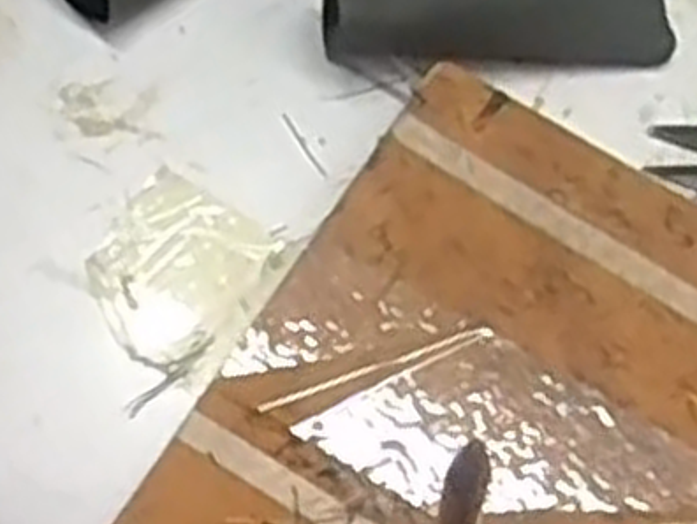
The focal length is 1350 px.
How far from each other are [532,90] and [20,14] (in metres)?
0.161

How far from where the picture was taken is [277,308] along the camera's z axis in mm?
384

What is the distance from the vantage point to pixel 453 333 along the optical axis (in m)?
0.380

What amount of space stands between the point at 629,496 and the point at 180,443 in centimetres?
12.3

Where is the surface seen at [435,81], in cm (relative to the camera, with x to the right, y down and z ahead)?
(2.6, -5.3, 41.0)

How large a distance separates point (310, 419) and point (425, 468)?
1.35 inches

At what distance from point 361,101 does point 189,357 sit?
0.096m

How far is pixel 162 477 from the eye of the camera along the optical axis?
14.41 inches

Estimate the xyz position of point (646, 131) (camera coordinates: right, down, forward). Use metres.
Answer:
(0.091, -0.039, 0.416)

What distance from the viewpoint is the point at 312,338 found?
381mm

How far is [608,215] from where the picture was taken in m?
0.395

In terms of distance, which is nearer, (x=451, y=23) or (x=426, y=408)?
(x=426, y=408)

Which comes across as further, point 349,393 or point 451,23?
point 451,23

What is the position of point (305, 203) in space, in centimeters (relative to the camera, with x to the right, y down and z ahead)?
(-1.3, -1.7, 40.7)

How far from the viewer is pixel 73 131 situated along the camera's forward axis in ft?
1.364

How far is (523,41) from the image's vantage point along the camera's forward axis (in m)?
0.418

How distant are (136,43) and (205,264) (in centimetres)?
7.7

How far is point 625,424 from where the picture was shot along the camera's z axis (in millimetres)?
371

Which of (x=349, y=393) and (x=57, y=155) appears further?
(x=57, y=155)

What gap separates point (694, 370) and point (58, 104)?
20.5 centimetres

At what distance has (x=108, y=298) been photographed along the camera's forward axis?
395mm
